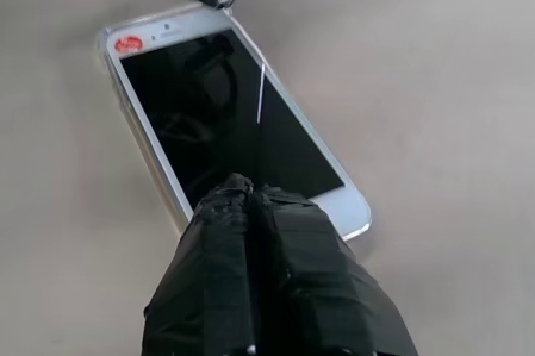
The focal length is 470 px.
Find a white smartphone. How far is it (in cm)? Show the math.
Location: (210, 88)
Edge pixels: (158, 183), (287, 93)
Apparent span = √((287 - 158)² + (183 - 93)²) = 157 px
Actual span ≈ 6.1 cm
Distance from the camera = focal length × actual span / apparent span = 470 × 6.1 / 157 = 18.3 cm
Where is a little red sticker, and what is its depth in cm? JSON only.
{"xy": [128, 44], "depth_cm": 19.4}
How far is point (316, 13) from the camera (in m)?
0.20
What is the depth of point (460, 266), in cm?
14.6
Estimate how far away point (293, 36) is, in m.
0.20
